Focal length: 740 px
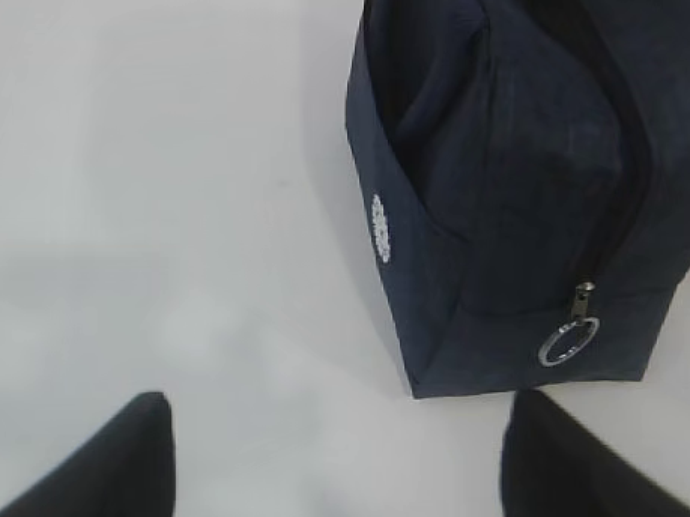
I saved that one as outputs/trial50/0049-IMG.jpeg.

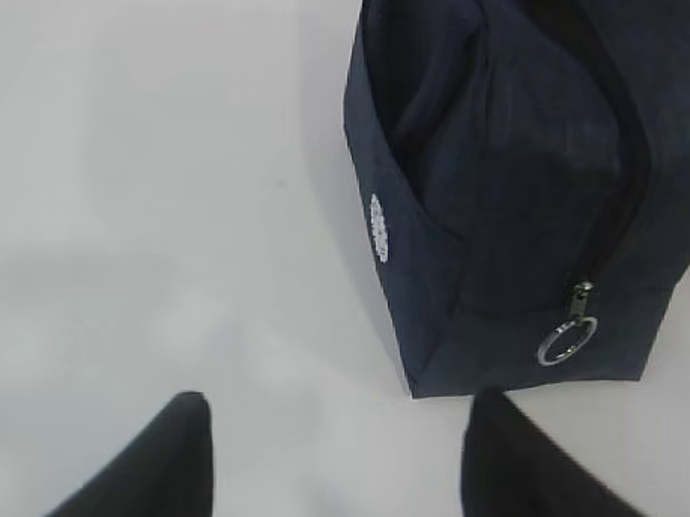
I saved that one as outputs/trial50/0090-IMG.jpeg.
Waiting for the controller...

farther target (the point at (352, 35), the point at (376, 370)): the point at (352, 35)
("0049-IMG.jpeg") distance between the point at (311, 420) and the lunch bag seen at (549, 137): 7 inches
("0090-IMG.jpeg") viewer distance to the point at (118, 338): 15 inches
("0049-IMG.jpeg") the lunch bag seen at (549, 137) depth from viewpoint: 10 inches
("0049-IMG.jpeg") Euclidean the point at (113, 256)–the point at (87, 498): 14 inches
